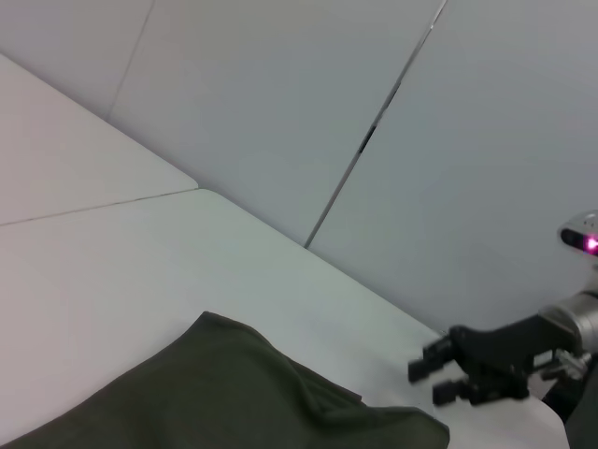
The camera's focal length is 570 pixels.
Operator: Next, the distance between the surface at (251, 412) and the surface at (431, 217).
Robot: About 0.458 m apart.
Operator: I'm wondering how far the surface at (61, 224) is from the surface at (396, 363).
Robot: roughly 0.385 m
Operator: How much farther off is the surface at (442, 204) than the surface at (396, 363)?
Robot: Depth difference is 0.126 m.
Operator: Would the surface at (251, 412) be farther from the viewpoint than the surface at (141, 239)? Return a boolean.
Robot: False
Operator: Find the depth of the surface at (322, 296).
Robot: Its depth is about 0.709 m.
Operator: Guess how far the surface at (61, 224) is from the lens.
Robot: Somewhere near 0.553 m.
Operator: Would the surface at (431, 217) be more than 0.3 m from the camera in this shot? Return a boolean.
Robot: True
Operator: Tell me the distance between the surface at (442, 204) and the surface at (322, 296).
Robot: It comes to 0.210 m.
